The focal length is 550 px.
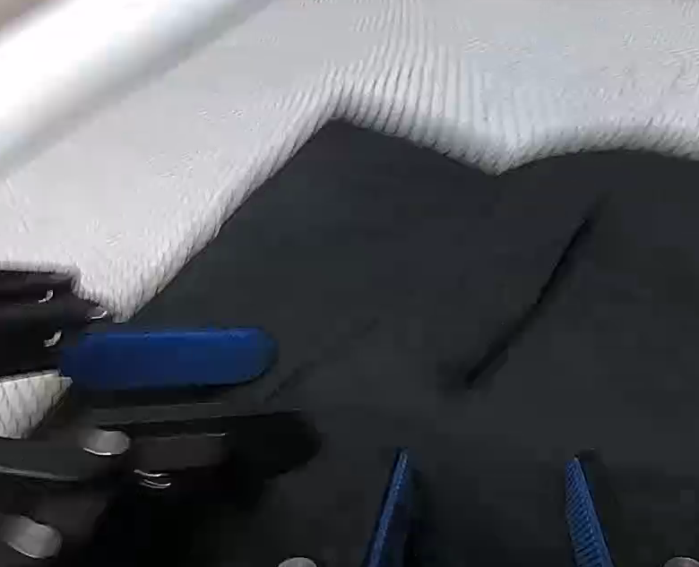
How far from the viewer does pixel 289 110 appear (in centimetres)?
39.7

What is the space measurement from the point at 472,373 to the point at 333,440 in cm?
4.6

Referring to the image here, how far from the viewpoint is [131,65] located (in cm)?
62.7

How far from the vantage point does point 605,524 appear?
0.272 ft

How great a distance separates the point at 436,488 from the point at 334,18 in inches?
20.99

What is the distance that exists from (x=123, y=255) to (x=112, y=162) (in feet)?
0.505

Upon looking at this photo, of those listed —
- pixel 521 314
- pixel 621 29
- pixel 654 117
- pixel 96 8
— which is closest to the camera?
pixel 521 314

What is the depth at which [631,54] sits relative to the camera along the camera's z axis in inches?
13.64

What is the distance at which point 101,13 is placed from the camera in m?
0.602

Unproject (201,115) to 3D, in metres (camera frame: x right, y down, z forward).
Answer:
(-0.131, -0.141, 0.440)

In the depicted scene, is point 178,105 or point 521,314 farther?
point 178,105

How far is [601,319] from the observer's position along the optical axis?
15.9 centimetres

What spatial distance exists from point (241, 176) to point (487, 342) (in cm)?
22.7

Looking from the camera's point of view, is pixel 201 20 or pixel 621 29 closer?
pixel 621 29

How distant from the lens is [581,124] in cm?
29.4

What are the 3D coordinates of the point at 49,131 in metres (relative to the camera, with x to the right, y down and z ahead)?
(-0.367, -0.180, 0.566)

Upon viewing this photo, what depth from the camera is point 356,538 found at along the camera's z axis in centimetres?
8.7

